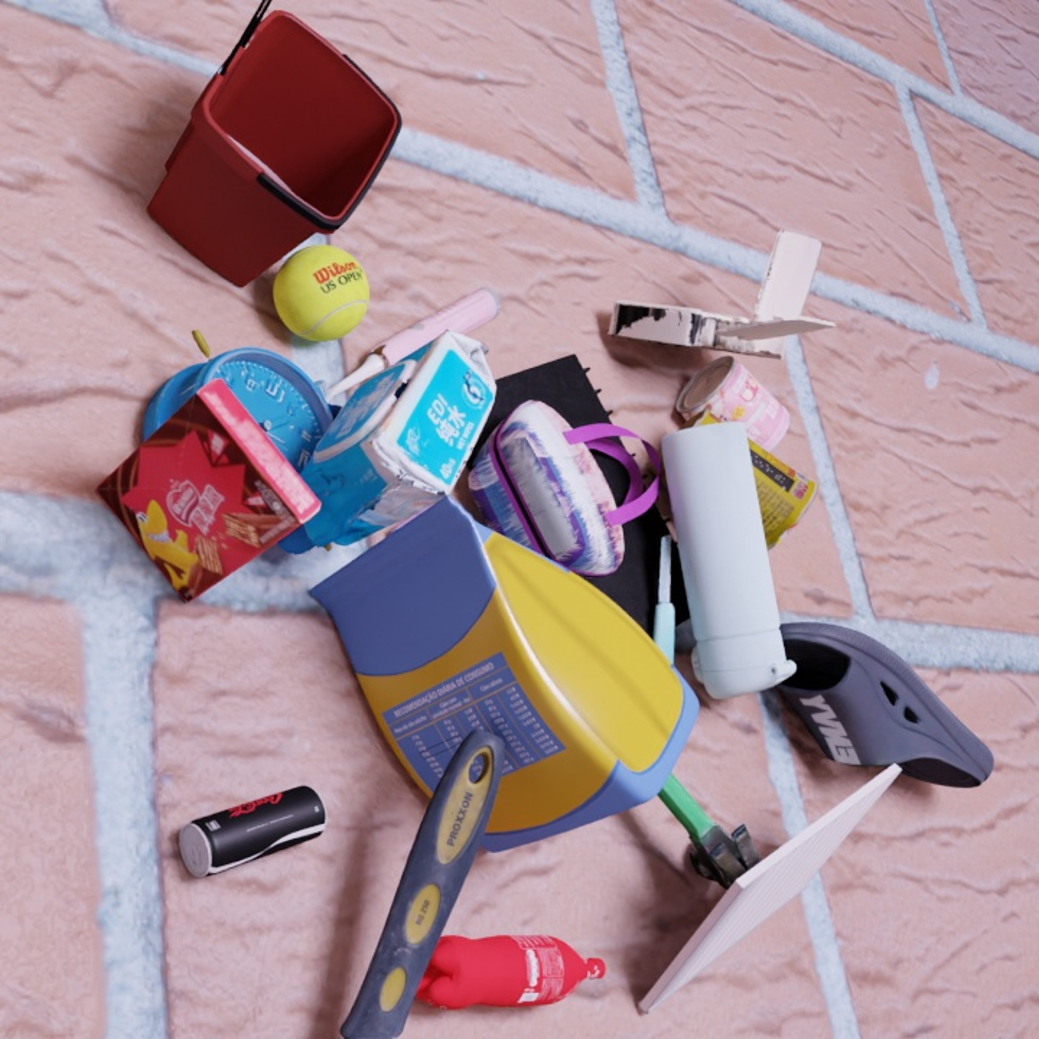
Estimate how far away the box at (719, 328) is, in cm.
110.9
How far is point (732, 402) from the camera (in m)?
1.116
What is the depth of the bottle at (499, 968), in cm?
80.6
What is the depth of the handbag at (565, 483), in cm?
98.1
